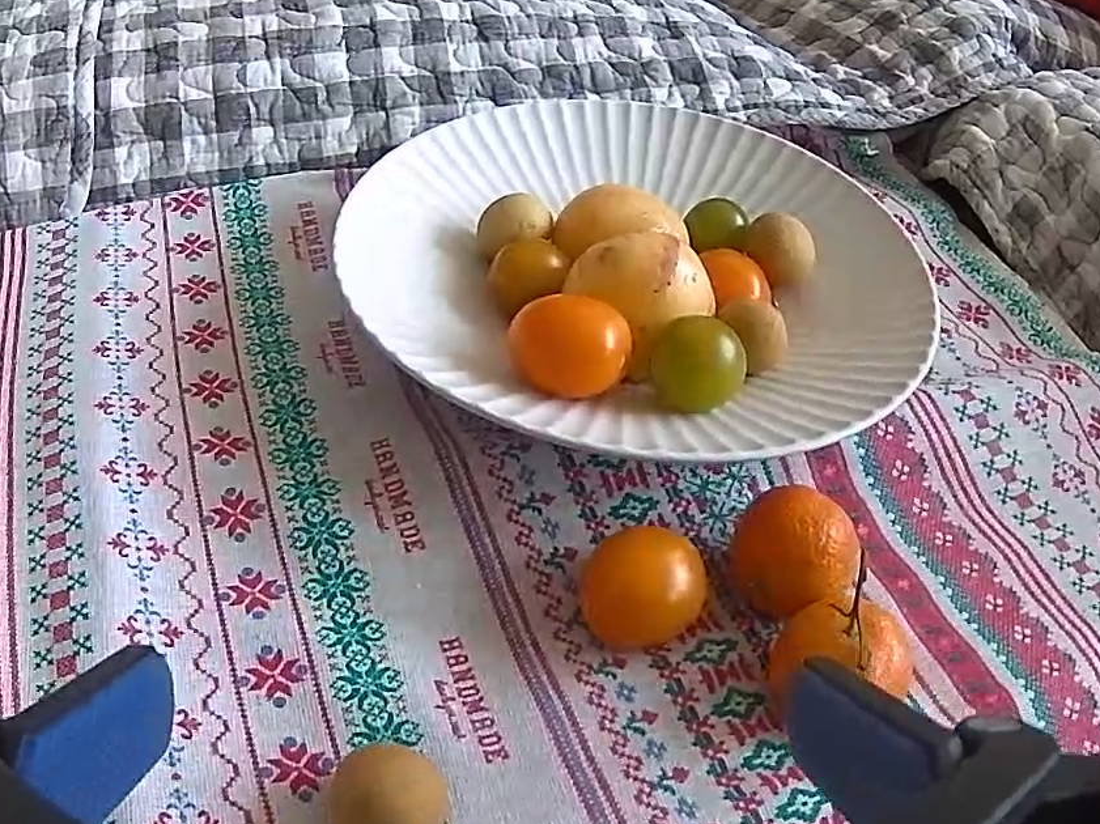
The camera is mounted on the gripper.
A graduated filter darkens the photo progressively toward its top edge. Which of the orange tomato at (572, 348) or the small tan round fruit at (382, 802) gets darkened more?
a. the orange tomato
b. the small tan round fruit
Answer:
a.
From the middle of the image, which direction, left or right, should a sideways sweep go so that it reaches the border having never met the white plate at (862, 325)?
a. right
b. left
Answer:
b.
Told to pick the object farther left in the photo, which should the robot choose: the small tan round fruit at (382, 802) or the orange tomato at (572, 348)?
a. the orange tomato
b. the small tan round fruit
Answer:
b.
